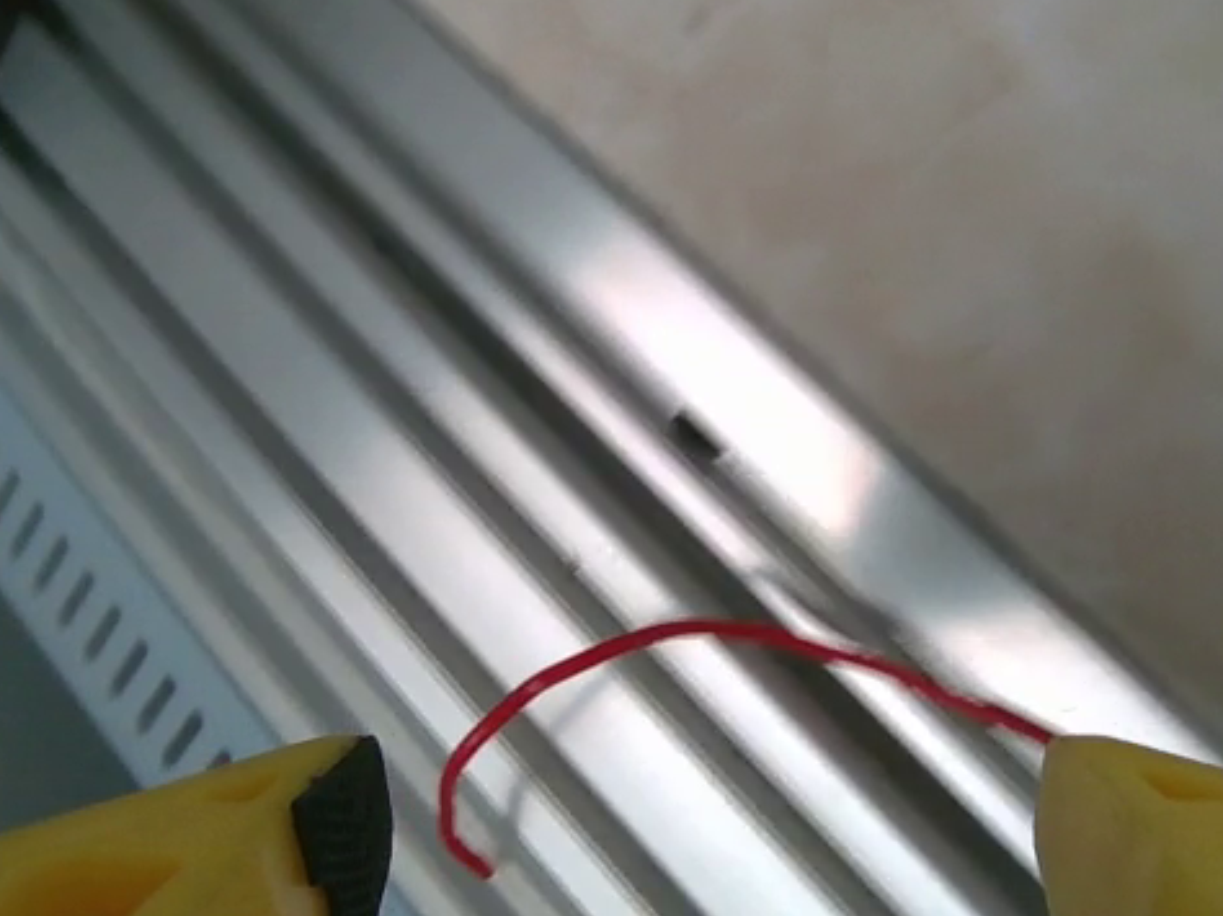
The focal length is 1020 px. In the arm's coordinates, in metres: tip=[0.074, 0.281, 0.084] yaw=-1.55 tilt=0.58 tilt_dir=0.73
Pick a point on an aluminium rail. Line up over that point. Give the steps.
Aluminium rail: pixel (396, 419)
Going straight down, the gripper lands at: (894, 609)
Offset right in the picture ~ -0.098 m
Offset up in the picture ~ 0.030 m
Picture right, in the arm's axes = (cos(yaw), sin(yaw)) = (cos(-1.55), sin(-1.55)) = (0.021, -1.000)
Picture up, in the arm's axes = (-sin(yaw), cos(yaw)) = (1.000, 0.021)
Move = offset right * picture right + offset up * picture up = -0.098 * (0.021, -1.000) + 0.030 * (1.000, 0.021) = (0.028, 0.099) m
Target = tip + move = (0.074, 0.281) + (0.028, 0.099) = (0.102, 0.380) m
Distance to move = sqrt(0.028**2 + 0.099**2) = 0.103 m
Lined up already (within 0.02 m)? 0.103 >= 0.02, so no
